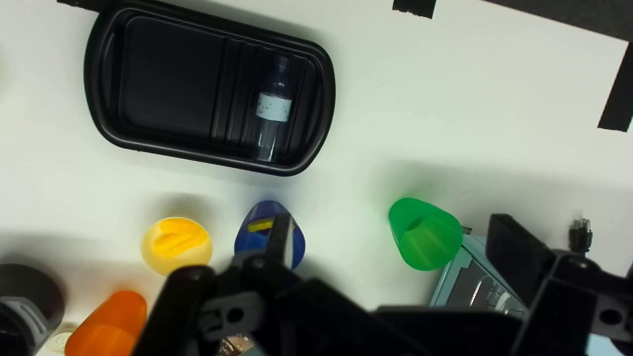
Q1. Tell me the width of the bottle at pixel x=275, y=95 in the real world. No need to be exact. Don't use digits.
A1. four centimetres

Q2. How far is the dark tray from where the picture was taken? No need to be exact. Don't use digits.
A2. forty centimetres

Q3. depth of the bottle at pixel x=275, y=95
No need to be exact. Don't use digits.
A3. thirty-nine centimetres

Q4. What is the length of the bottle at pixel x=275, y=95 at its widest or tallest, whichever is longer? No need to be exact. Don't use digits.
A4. twelve centimetres

